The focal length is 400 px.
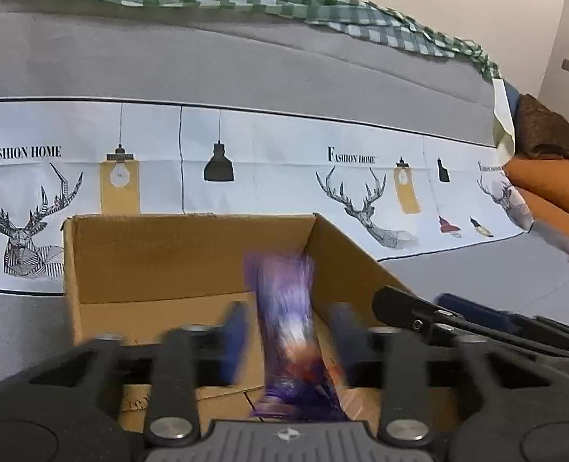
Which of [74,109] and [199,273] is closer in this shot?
[199,273]

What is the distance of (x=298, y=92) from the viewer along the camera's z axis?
2.341ft

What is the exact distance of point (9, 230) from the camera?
45.5 cm

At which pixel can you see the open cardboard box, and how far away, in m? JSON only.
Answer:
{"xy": [195, 264], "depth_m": 0.409}

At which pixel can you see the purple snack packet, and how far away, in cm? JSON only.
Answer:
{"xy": [290, 340], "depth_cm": 13.3}

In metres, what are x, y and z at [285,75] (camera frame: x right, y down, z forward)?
(0.002, -0.278, 0.688)

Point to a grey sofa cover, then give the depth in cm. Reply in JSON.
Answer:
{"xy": [492, 280], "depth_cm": 72.0}

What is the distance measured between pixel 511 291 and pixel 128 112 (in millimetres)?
759

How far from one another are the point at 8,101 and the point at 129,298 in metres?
0.332

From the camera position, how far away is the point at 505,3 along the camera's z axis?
120.6cm

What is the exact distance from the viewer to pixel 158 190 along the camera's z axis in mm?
588

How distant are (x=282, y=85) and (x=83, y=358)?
2.201ft

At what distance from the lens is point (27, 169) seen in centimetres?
47.9

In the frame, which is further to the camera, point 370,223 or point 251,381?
point 370,223

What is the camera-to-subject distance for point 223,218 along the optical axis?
0.395 m

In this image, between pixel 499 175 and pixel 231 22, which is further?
pixel 499 175

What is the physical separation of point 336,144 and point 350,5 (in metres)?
0.295

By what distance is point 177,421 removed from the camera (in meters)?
0.063

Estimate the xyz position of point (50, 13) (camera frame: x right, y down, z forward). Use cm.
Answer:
(-32.6, -29.7, 42.7)

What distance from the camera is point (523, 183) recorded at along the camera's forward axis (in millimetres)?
1141
